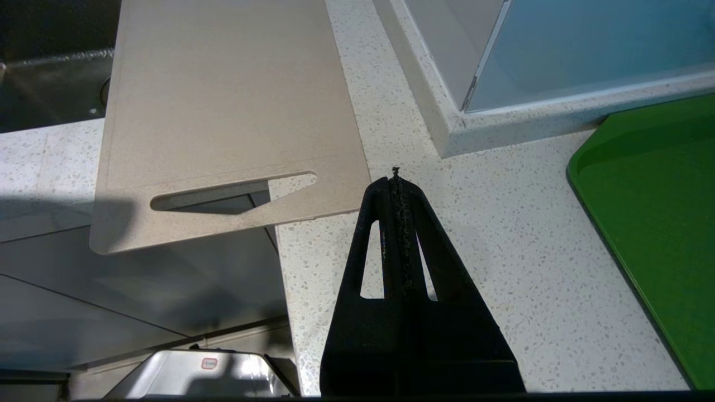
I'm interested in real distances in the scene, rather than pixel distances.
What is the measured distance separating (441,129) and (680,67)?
0.25 meters

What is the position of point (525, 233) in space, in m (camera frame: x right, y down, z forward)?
(0.154, 0.029, 0.334)

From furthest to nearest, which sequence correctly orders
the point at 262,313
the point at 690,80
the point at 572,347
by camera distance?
the point at 262,313
the point at 690,80
the point at 572,347

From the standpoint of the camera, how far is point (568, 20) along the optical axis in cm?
26.8

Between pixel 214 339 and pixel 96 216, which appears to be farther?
pixel 214 339

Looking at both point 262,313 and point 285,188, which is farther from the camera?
point 262,313

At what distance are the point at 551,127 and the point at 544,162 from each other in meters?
0.04

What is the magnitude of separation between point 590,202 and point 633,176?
0.07 meters

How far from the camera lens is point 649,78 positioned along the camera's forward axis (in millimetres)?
362

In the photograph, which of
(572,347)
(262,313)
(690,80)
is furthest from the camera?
(262,313)

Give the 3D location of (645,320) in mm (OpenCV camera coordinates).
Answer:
(240, 100, 300)

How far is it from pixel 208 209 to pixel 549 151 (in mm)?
352

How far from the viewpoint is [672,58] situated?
1.124ft

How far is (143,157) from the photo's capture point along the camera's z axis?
1.181 feet

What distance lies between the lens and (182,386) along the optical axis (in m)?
0.84

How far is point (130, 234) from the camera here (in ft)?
1.06

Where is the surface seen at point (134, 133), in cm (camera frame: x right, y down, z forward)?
(-23.4, -7.1, 37.3)

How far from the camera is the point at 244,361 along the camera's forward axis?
34.07 inches

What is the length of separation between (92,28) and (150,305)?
0.53m

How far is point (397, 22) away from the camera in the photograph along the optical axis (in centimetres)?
40.4

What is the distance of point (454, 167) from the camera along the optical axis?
36.5cm

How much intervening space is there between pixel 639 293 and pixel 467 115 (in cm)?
21.2

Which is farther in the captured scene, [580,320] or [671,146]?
[671,146]
